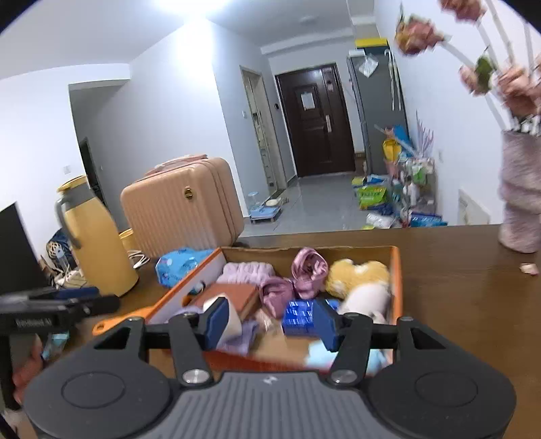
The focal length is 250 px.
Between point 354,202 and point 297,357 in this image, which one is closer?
point 297,357

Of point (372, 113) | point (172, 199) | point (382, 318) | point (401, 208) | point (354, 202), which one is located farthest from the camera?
point (354, 202)

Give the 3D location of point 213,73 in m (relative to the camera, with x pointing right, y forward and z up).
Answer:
(-0.641, 2.244, 1.864)

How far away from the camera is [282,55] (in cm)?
362.9

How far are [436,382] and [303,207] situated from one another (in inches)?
125.40

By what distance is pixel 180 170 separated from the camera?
50.7cm

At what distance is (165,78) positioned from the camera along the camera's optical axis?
2391mm

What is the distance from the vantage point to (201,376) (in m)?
0.056

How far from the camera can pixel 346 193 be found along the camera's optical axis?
10.903ft

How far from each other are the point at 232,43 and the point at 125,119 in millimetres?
1829

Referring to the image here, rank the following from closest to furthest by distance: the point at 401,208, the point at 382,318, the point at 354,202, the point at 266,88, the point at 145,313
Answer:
the point at 382,318 < the point at 145,313 < the point at 401,208 < the point at 354,202 < the point at 266,88

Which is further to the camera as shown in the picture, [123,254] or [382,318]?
[123,254]

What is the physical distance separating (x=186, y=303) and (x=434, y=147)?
1883mm

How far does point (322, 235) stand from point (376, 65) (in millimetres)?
2638

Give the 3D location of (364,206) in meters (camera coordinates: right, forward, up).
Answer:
(1.009, 2.586, 0.404)

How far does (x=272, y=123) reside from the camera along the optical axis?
3.731 metres

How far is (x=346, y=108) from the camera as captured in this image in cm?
381.7

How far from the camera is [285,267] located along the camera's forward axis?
1.424ft

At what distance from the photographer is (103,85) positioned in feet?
7.551

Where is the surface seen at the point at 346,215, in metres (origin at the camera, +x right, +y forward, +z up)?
(0.807, 2.641, 0.308)

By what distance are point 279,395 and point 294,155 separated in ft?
15.664

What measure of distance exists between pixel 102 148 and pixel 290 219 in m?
3.212

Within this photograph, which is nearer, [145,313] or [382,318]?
[382,318]
